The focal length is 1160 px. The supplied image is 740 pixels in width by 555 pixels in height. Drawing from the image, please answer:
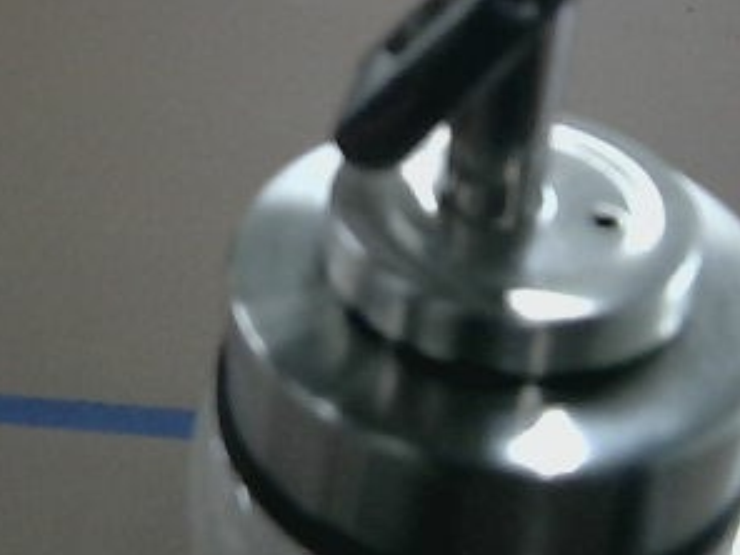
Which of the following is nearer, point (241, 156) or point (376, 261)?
point (376, 261)

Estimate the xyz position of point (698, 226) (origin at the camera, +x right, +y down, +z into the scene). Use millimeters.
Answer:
(45, -7, 161)

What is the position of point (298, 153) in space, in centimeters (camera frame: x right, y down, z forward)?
(-2.5, -4.4, 40.7)

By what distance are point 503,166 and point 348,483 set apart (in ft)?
0.148

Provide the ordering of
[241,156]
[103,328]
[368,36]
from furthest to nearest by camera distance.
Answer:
[368,36] → [241,156] → [103,328]

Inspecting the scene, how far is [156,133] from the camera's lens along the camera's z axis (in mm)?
411

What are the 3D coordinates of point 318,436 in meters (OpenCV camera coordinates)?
(-0.007, 0.020, 0.151)

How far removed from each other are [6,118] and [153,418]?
0.520 feet

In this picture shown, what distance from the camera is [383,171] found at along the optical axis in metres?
0.154

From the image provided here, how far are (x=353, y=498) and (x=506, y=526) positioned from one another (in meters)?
0.020

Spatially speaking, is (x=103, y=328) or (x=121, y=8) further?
(x=121, y=8)

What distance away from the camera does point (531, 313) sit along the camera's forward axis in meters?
0.144

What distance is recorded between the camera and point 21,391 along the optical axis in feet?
1.026

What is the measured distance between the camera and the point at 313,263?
0.160 meters

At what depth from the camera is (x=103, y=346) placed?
0.328m

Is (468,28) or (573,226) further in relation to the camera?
(573,226)

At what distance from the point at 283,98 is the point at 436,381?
11.82 inches

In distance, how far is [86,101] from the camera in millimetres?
424

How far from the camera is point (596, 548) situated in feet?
0.499

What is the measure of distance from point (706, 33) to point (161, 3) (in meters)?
0.235

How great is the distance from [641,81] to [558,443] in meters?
0.342

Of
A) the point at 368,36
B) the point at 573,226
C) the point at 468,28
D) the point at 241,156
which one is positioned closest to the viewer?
the point at 468,28

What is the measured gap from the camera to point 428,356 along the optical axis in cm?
14.8
